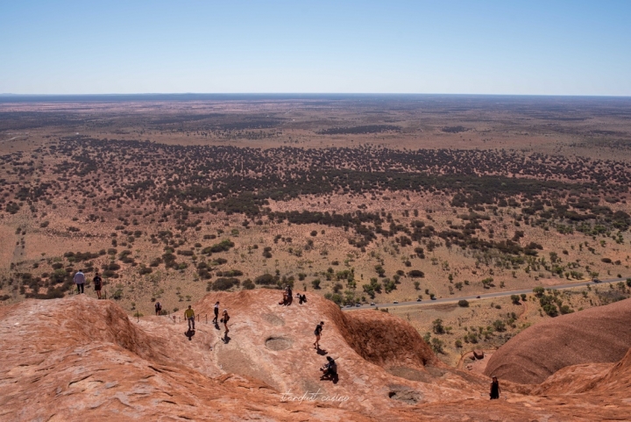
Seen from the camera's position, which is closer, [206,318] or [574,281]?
[206,318]

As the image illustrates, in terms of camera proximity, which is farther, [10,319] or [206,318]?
[206,318]

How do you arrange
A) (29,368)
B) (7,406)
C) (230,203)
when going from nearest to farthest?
(7,406), (29,368), (230,203)

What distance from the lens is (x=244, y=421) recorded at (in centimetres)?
907

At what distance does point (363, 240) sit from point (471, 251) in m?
14.0

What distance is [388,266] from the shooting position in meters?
45.2

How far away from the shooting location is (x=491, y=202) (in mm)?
72000

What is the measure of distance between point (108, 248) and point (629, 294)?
58.1 m

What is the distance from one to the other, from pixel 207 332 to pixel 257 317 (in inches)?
110

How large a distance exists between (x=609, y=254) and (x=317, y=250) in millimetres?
37079

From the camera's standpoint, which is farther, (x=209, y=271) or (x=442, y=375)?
(x=209, y=271)

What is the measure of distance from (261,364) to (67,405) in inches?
360

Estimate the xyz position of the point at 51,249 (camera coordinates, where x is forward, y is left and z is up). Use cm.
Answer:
(4738, 3282, -479)

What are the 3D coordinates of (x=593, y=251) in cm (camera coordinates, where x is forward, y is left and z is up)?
(4928, -3595, -521)

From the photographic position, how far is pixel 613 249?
49.9 m

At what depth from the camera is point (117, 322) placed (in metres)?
16.3

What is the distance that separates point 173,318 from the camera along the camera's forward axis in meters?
21.7

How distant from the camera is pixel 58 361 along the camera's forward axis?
11031mm

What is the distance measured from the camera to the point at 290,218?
6169 centimetres

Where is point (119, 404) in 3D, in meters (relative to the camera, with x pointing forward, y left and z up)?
(8.84, 4.54, -4.49)

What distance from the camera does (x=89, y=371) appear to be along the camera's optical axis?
10164mm

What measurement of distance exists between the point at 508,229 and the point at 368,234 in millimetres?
22009

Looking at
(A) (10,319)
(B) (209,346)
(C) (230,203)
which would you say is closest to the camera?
(A) (10,319)
